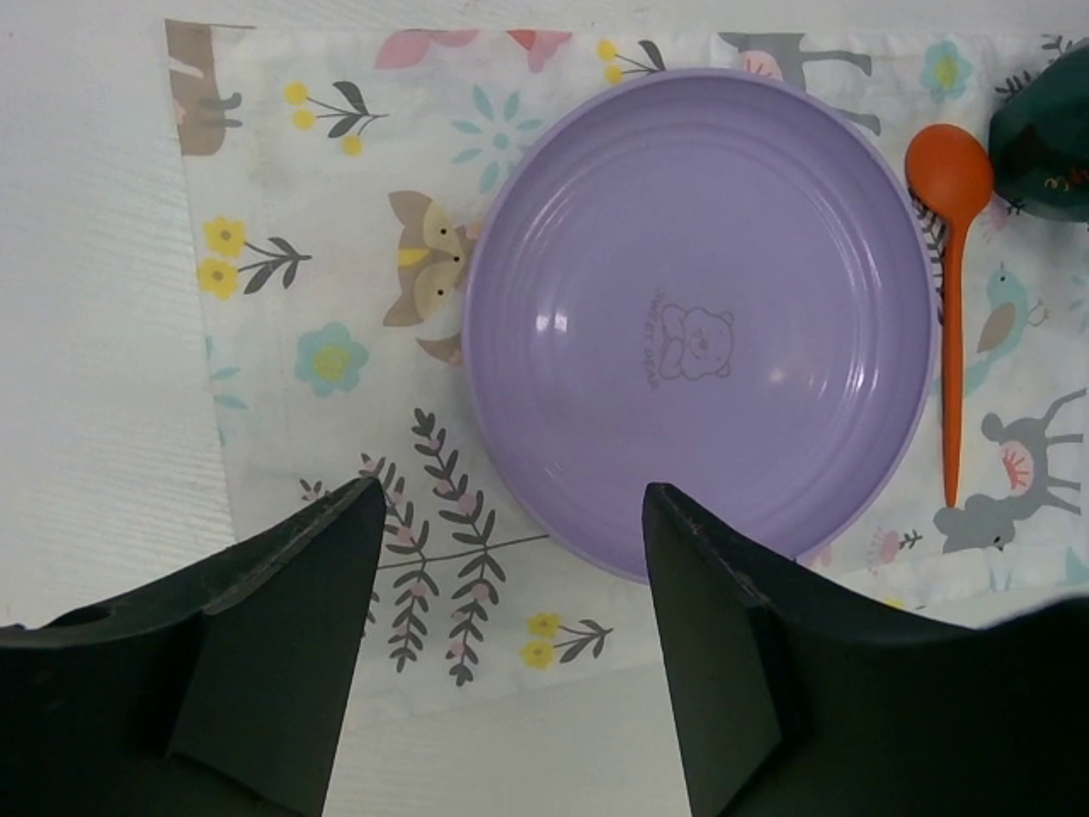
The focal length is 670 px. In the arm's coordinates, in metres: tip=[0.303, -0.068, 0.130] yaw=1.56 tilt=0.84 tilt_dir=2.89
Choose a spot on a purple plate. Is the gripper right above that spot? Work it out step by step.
Purple plate: pixel (701, 302)
Where the gripper would land: (448, 443)
Offset right in the picture ≈ 0.104 m
Offset up in the picture ≈ 0.056 m
Picture right, in the arm's axes = (cos(yaw), sin(yaw)) = (cos(1.56), sin(1.56)) = (0.011, 1.000)
Picture up, in the arm's axes = (-sin(yaw), cos(yaw)) = (-1.000, 0.011)
Move = offset right × picture right + offset up × picture up = 0.104 × (0.011, 1.000) + 0.056 × (-1.000, 0.011) = (-0.055, 0.105) m
New position = tip + move = (0.303, -0.068) + (-0.055, 0.105) = (0.248, 0.037) m
Length of the move = √((-0.055)² + 0.105²) = 0.119 m
Lined up (within 0.02 m)? 0.119 ≥ 0.02, so no
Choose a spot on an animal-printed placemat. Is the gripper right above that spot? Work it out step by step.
Animal-printed placemat: pixel (349, 157)
Where the gripper would land: (448, 443)
Offset right in the picture ≈ -0.035 m
Offset up in the picture ≈ 0.105 m
Picture right, in the arm's axes = (cos(yaw), sin(yaw)) = (cos(1.56), sin(1.56)) = (0.011, 1.000)
Picture up, in the arm's axes = (-sin(yaw), cos(yaw)) = (-1.000, 0.011)
Move = offset right × picture right + offset up × picture up = -0.035 × (0.011, 1.000) + 0.105 × (-1.000, 0.011) = (-0.105, -0.034) m
New position = tip + move = (0.303, -0.068) + (-0.105, -0.034) = (0.198, -0.102) m
Length of the move = √((-0.105)² + (-0.034)²) = 0.110 m
Lined up (within 0.02 m)? 0.110 ≥ 0.02, so no
